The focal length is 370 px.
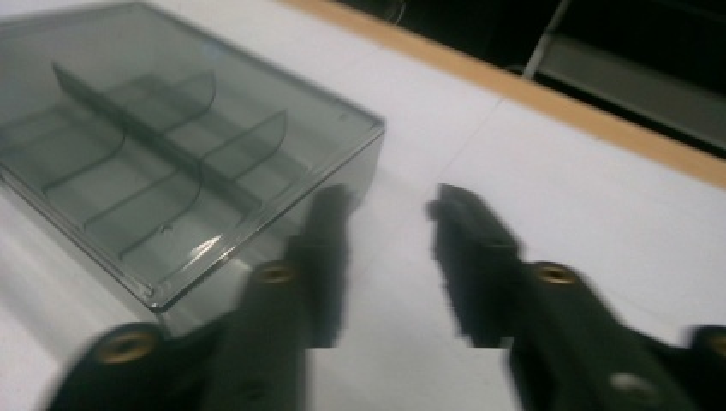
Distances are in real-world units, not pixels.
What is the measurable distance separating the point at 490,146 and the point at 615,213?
3.43 inches

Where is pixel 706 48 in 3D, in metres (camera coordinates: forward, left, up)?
(1.175, -1.090, 0.496)

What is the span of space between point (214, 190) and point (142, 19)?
0.125 m

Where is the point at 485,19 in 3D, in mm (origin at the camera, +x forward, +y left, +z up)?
(1448, -482, 726)

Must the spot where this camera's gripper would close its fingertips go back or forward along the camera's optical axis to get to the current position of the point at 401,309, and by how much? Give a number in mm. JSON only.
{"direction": "forward", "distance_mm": 50}

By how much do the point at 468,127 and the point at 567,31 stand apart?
1.375 metres

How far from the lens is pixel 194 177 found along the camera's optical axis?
0.643ft

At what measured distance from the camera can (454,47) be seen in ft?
5.387

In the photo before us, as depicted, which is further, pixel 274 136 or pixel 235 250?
pixel 274 136

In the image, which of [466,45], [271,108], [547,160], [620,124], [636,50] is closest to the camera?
[271,108]

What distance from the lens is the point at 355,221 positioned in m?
0.193

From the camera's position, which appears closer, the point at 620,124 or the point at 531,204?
the point at 531,204

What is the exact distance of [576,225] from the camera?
0.711 ft

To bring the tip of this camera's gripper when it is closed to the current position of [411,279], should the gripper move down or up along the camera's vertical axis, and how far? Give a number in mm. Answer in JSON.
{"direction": "down", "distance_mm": 28}

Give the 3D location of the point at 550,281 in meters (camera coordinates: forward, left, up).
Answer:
(0.069, -0.035, -0.014)

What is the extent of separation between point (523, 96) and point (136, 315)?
14.17 inches

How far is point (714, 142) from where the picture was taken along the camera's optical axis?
1.291m

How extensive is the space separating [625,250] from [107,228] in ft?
0.877

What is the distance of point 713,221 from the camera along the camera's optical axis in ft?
0.783

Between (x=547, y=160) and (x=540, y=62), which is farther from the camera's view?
(x=540, y=62)

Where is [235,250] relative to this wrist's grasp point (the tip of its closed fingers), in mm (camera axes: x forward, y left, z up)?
(9, 50, -8)

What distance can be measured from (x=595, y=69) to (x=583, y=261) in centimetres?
147.8

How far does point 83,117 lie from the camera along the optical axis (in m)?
0.216

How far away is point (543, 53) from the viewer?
1410 mm

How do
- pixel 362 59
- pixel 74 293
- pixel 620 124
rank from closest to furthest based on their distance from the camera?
pixel 74 293
pixel 362 59
pixel 620 124

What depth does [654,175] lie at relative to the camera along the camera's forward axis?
26.6cm

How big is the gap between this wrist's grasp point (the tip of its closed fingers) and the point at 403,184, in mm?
109
